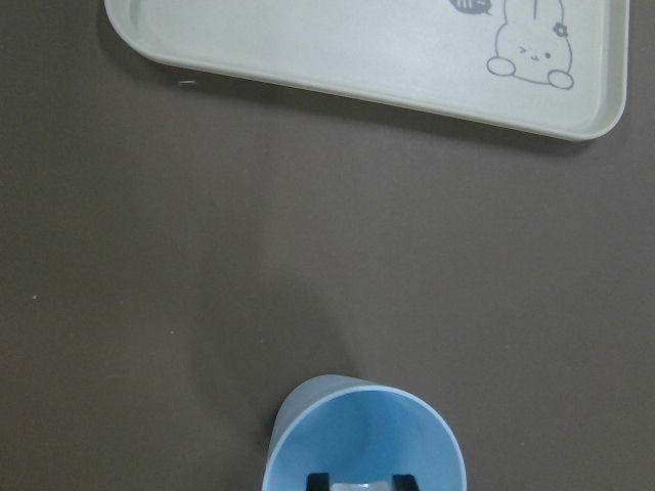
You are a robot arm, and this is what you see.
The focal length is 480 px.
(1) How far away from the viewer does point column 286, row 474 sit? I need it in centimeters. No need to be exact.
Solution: 23 centimeters
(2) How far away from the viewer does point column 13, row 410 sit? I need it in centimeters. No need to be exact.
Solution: 22 centimeters
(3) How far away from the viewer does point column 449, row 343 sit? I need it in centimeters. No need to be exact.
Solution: 27 centimeters
